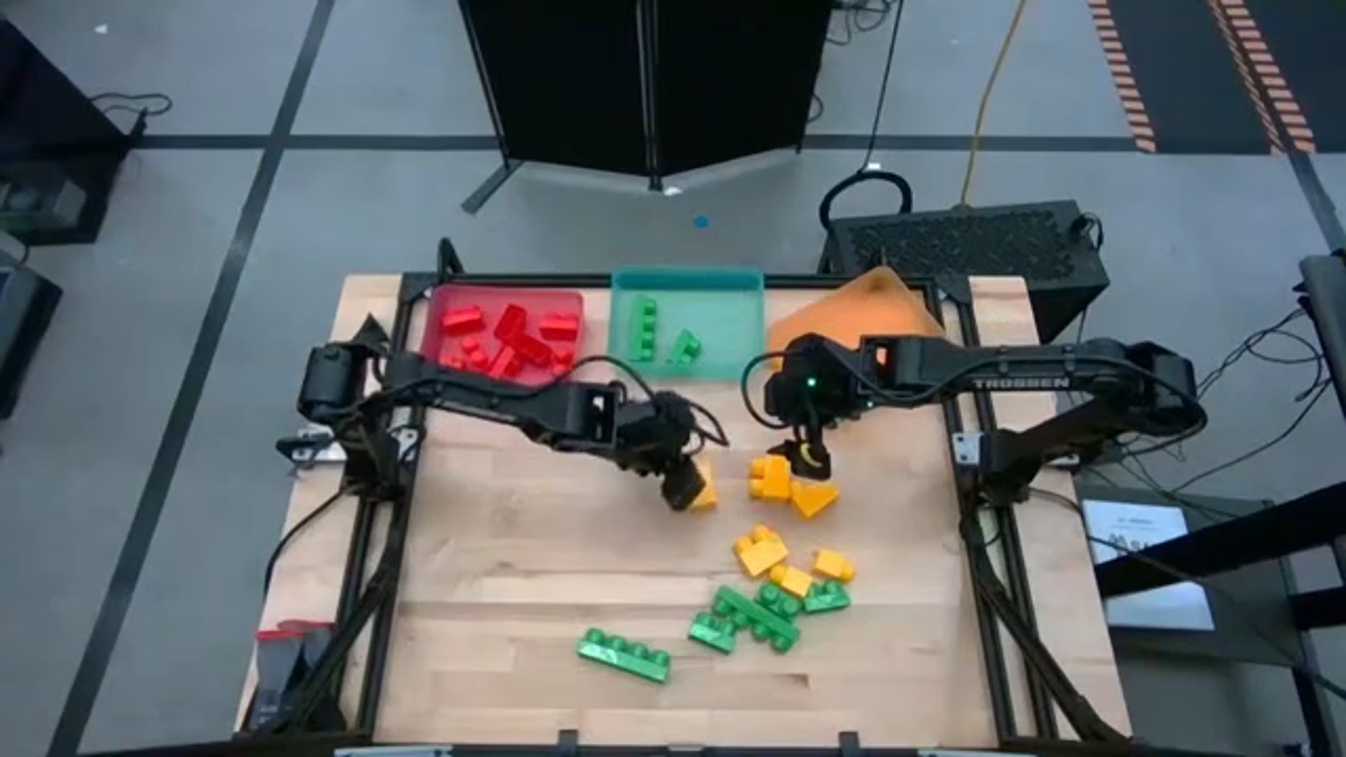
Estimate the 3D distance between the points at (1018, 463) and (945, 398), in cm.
22.4
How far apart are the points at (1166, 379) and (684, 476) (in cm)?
52.8
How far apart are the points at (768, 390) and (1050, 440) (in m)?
0.349
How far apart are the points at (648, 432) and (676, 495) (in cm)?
12.3
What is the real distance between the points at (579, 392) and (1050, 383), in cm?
50.0
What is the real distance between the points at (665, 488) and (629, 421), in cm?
13.6
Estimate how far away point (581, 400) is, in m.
0.764
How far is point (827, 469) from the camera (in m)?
0.845
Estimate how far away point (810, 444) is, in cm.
84.4
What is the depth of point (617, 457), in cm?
82.3
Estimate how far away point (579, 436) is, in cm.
74.6
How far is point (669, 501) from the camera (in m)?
0.849
